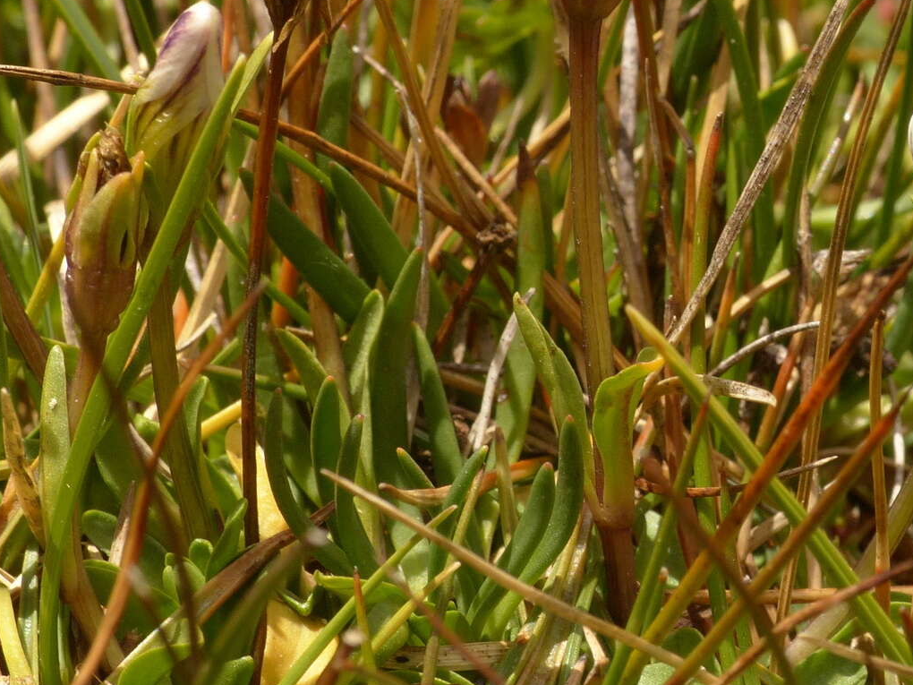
the green stem at pixel [599, 295] camera depth (centimeters):
17.8
lens-to-point at [503, 425] distance (centimeters):
19.9
camera proximity the point at [145, 154] vs the point at [517, 269]:
point at [145, 154]
the green stem at pixel [599, 295] → the point at [503, 425] length (centimeters):
2.6
distance between the point at [517, 269] and the point at [145, 154] (centimeters):
4.1
